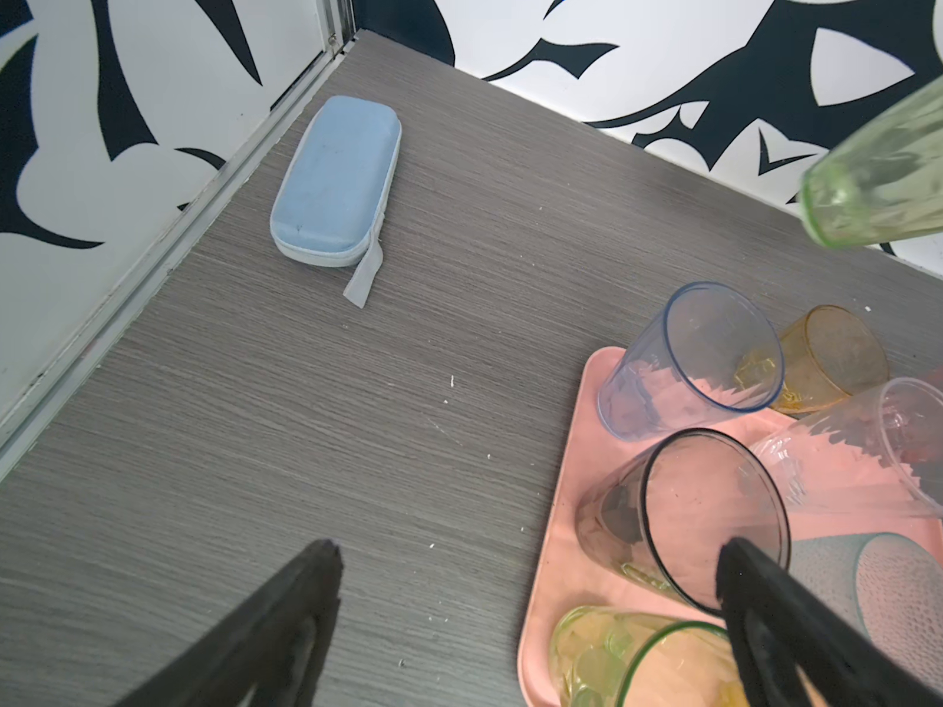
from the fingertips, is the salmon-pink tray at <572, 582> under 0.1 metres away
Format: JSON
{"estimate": false}
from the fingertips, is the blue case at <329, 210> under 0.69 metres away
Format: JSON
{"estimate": true}
